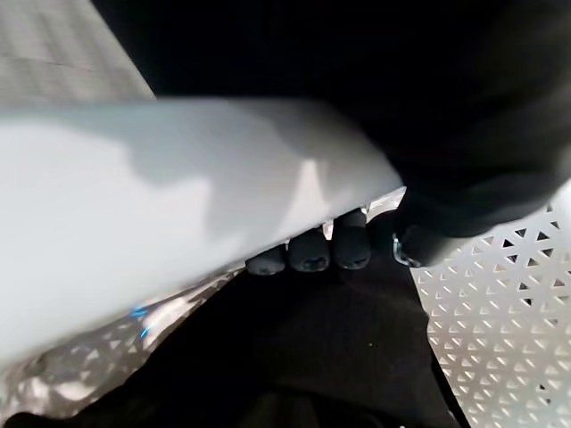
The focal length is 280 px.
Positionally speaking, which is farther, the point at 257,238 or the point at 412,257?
the point at 412,257

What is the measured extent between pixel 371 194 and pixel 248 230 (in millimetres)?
45

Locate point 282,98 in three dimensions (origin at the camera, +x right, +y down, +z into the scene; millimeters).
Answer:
(-3, -36, 76)

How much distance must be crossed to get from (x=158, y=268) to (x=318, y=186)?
4.7 centimetres

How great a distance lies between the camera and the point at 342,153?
0.082m

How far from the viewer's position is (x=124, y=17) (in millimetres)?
61

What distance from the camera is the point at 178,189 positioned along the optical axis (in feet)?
0.197

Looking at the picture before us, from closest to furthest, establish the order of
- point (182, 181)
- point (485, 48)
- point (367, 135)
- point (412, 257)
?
1. point (485, 48)
2. point (182, 181)
3. point (367, 135)
4. point (412, 257)

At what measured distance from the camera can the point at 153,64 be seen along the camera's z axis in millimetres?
73

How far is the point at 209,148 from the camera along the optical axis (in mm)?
63

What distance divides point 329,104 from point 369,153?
0.063ft

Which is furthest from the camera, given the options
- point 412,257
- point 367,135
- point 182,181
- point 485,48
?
point 412,257

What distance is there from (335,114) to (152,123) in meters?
0.049

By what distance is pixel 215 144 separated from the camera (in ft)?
0.209

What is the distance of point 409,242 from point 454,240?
0.015 metres

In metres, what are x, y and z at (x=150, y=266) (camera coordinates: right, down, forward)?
(-0.031, 0.008, 0.061)

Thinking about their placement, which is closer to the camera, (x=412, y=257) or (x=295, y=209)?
(x=295, y=209)

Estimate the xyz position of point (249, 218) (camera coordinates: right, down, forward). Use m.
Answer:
(-0.011, -0.003, 0.071)

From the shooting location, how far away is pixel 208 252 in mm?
68

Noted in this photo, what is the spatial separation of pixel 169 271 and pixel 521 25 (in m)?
0.075

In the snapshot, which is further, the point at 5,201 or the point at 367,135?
the point at 367,135

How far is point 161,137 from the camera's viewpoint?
0.057m

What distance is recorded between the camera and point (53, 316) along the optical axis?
53mm
